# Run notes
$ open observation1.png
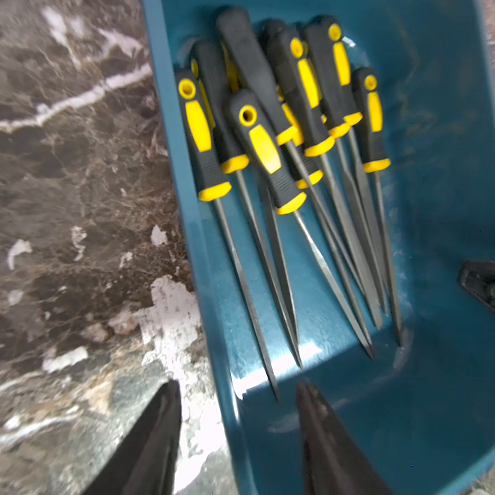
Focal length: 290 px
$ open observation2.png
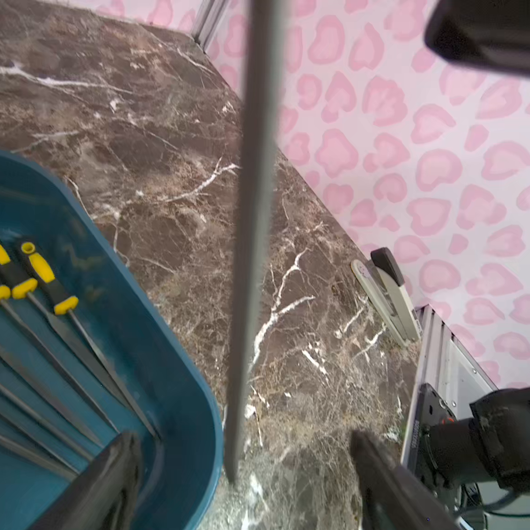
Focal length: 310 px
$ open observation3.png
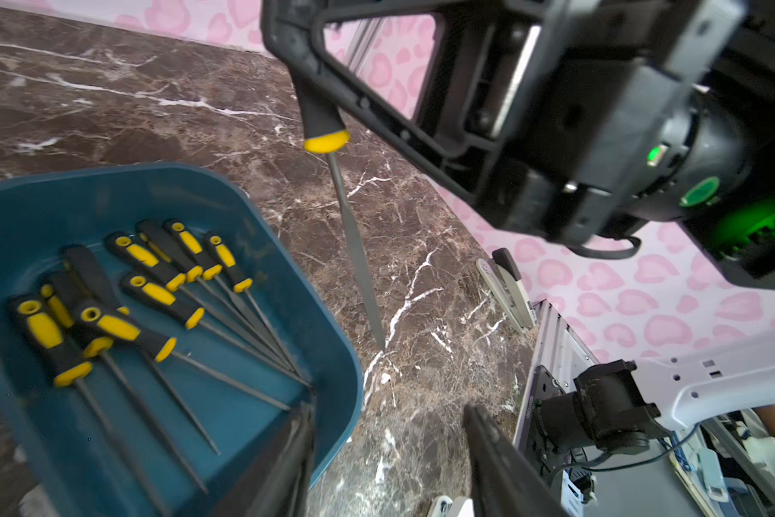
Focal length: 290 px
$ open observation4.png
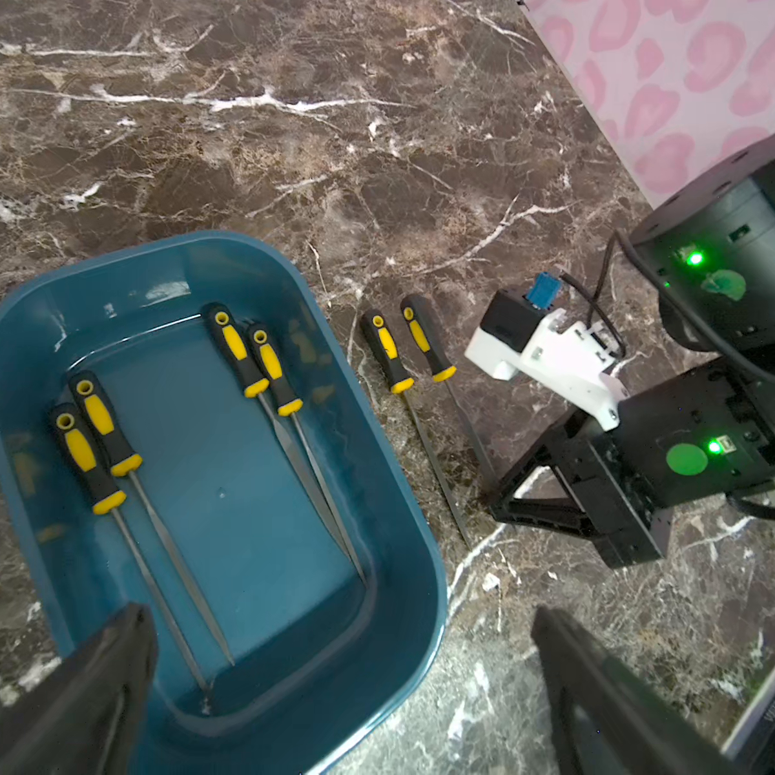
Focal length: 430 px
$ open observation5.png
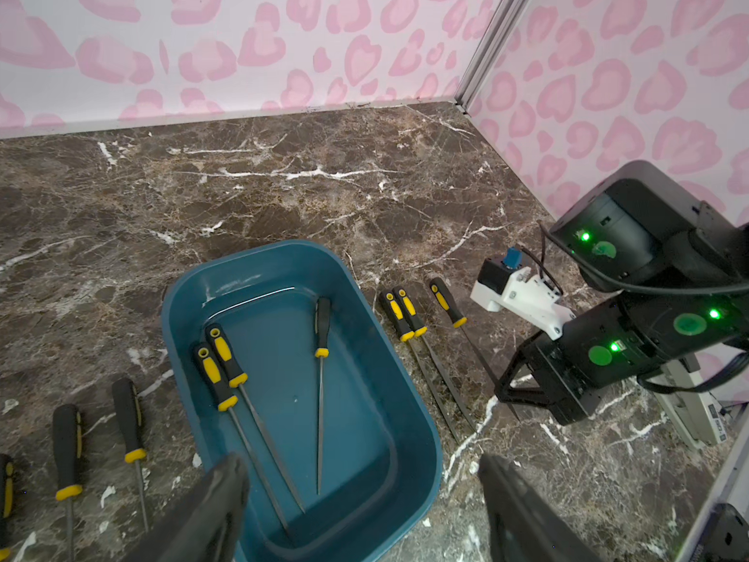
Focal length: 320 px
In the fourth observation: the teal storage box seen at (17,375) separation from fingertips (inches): 8
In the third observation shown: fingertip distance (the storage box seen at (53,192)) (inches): 10
